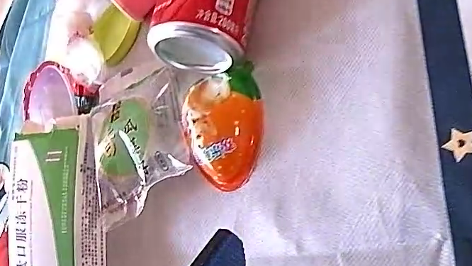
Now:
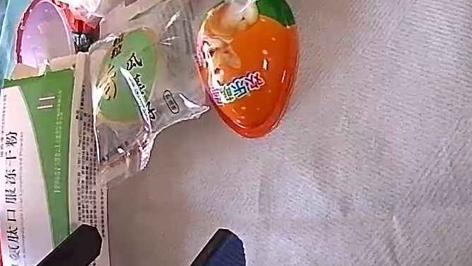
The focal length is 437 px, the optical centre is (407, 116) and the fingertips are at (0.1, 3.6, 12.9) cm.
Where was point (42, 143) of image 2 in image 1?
[50, 191]
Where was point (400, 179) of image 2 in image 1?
[341, 224]
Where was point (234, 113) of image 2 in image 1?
[213, 171]
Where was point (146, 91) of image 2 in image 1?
[140, 151]
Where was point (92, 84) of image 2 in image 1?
[94, 143]
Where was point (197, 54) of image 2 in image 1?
[182, 122]
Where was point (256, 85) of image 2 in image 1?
[230, 149]
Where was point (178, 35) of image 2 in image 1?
[166, 105]
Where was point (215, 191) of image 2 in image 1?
[197, 234]
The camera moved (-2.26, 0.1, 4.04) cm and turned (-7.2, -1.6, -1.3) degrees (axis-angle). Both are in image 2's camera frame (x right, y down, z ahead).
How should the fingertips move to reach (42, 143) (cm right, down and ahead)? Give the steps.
Match in image 1: (50, 191)
Lens distortion: too large to triangulate
Depth by eye ≈ 17.6 cm
Right of the camera ≈ -19.9 cm
Down from the camera ≈ 1.5 cm
From the fingertips = (right, down, depth) − fingertips = (-19.9, 1.5, 17.6) − (0.1, 3.6, 12.9) = (-20.0, -2.1, 4.7) cm
Would closing now pinch that exact spot? no
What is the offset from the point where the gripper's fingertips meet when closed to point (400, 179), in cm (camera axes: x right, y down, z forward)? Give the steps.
Match in image 1: (341, 224)
Lens distortion: small
Corrected for the turn = (341, 224) rotated by (7.2, 1.6, 1.3) degrees = (353, 166)
Parallax in x = 353 − 400 = -47 px
Pixels from centre = 353 − 407 = -54 px
Depth = (focal length × move right − pixels from centre × move ahead) / parallax = (437 × (-2.26) − (-54) × 4.04) / (-47) = (-987.62 − (-218.16)) / (-47) = -769.46 / (-47) = 16.4 cm
Right of the camera = (x − centre x) × depth / focal length = (400 − 407) × 16.4 / 437 = -0.3 cm
Down from the camera = (y − centre y) × depth / focal length = (179 − 116) × 16.4 / 437 = 2.4 cm
From the fingertips = (right, down, depth) − fingertips = (-0.3, 2.4, 16.4) − (0.1, 3.6, 12.9) = (-0.4, -1.2, 3.5) cm
Would closing now pinch that exact spot? no
